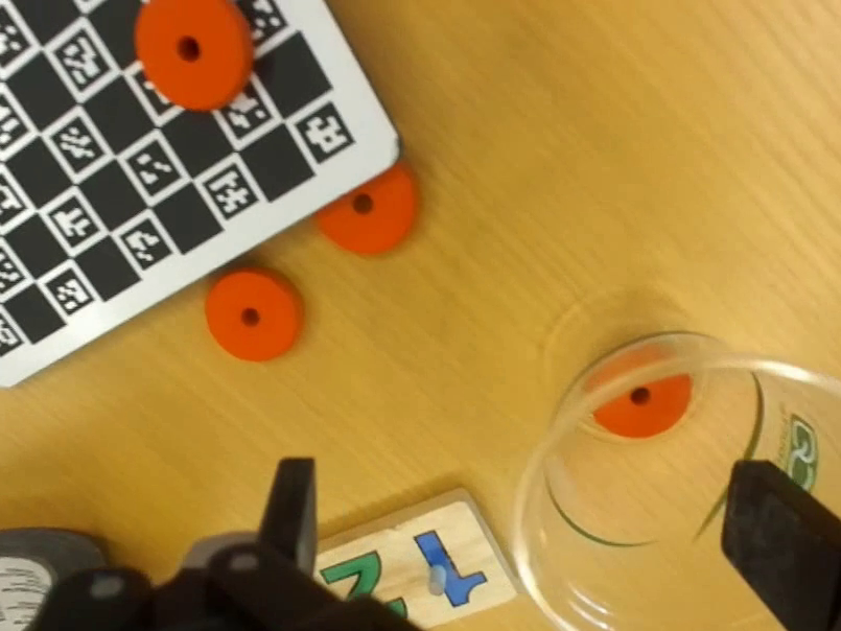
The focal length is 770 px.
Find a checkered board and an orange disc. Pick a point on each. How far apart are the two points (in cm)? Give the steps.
Checkered board: pixel (53, 196), depth ≈ 28.0 cm
Orange disc: pixel (192, 32), depth ≈ 23.6 cm
Difference across the image ≈ 7.3 cm
Depth difference = 28.0 - 23.6 = 4.4 cm
Straight-line distance = sqrt(difference across the image^2 + depth difference^2) = sqrt(7.3^2 + 4.4^2) = 8.5 cm
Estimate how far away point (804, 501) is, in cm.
13.7
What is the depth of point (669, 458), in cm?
30.3
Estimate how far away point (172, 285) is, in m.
0.287
